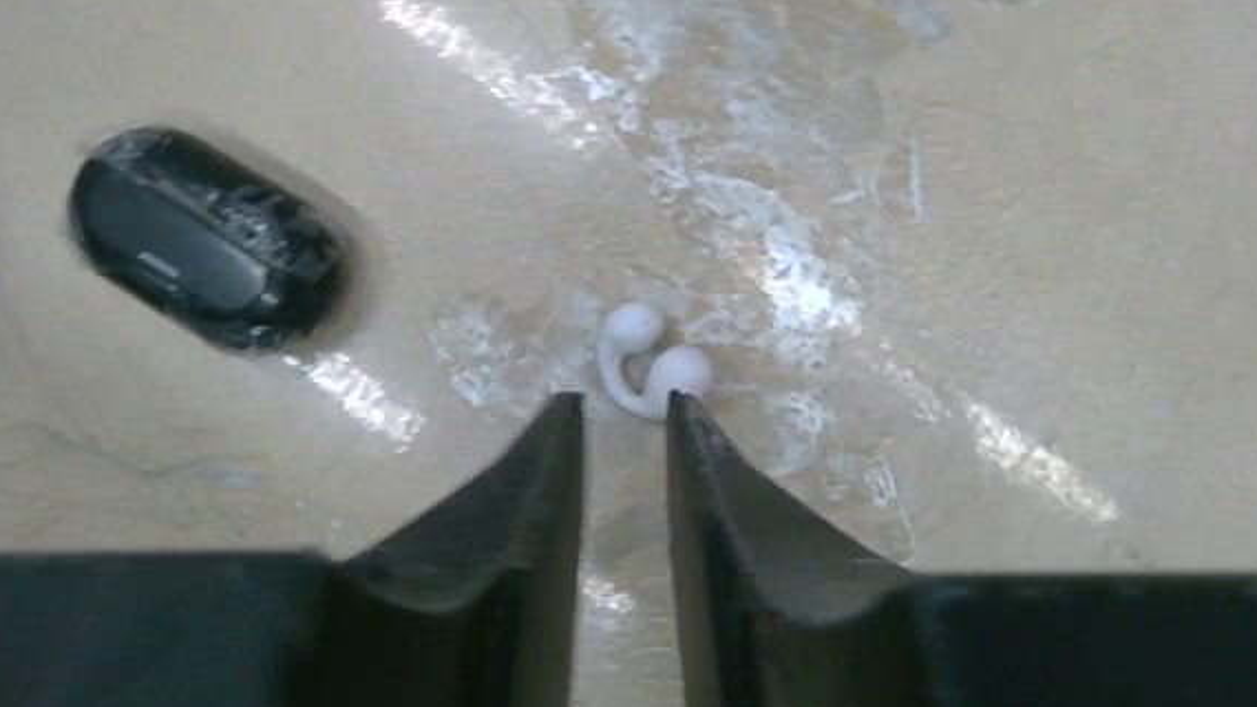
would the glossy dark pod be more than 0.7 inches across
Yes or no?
yes

